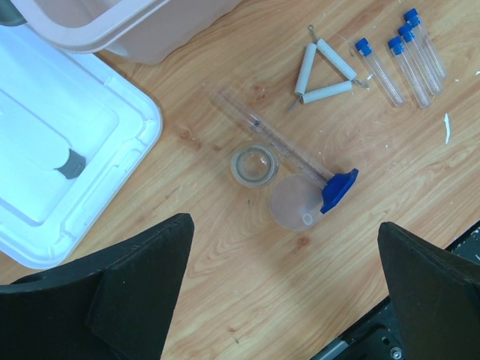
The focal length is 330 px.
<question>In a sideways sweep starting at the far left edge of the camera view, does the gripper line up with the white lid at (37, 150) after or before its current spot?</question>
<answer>before</answer>
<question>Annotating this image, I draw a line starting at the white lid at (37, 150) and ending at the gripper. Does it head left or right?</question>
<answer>right</answer>
